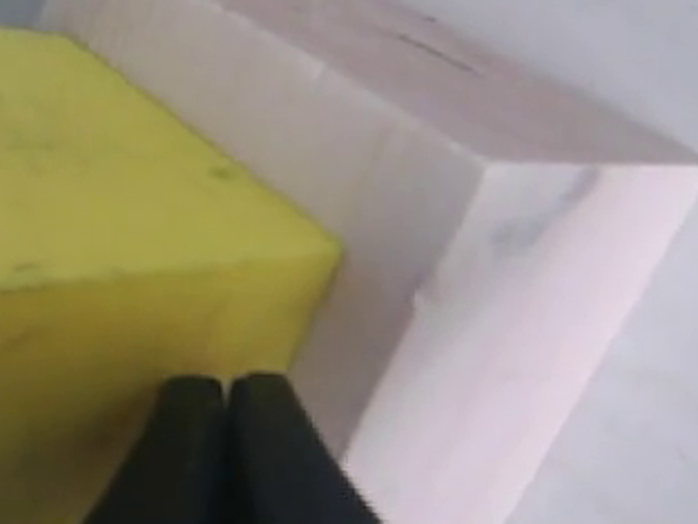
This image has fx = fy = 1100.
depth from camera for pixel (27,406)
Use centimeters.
10.4
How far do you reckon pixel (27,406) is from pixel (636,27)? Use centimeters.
13.5
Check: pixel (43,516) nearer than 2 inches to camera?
no
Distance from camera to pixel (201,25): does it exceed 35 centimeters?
no
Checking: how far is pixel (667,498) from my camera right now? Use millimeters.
202
